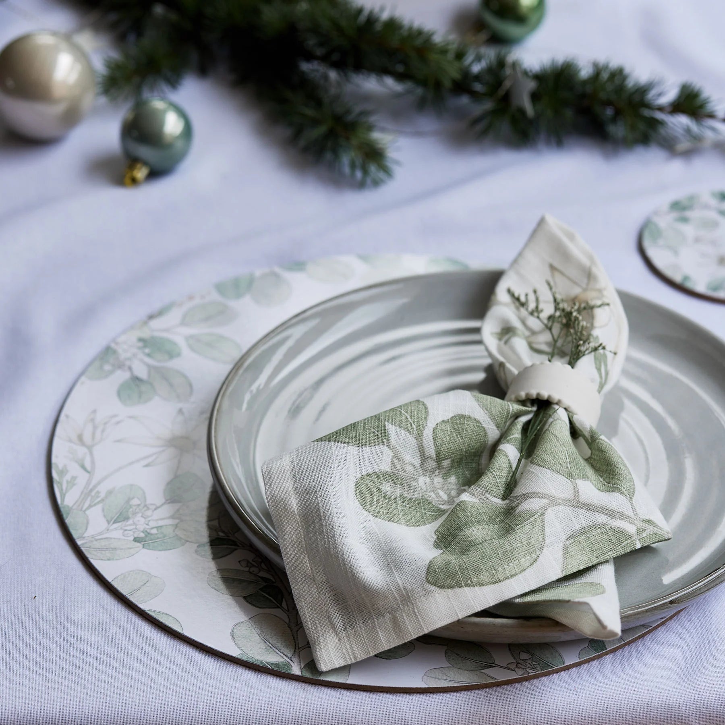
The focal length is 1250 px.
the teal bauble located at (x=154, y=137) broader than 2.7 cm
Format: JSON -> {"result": true}
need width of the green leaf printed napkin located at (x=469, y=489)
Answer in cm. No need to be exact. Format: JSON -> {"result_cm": 17}
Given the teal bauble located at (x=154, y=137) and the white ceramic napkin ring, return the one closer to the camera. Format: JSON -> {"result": "white ceramic napkin ring"}
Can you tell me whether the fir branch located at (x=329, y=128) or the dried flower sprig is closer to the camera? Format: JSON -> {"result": "dried flower sprig"}
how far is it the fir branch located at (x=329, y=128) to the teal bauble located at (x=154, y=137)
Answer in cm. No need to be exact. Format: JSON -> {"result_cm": 11}
